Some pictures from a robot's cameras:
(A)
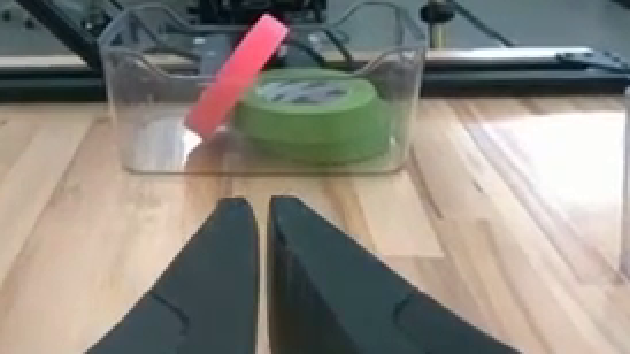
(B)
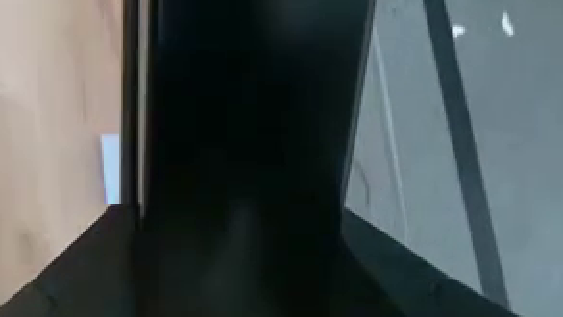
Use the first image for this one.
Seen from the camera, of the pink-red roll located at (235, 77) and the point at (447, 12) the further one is the point at (447, 12).
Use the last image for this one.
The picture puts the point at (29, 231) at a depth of 226 mm.
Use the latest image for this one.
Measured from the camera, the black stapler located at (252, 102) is 79 mm away.
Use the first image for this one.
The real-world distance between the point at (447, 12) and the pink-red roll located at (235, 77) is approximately 973 mm.
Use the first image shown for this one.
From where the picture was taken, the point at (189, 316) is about 69 mm away.
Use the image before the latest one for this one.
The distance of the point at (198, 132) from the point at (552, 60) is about 448 mm.
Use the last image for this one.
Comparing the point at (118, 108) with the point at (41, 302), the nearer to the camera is the point at (41, 302).
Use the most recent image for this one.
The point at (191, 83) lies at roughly 76 mm from the camera.
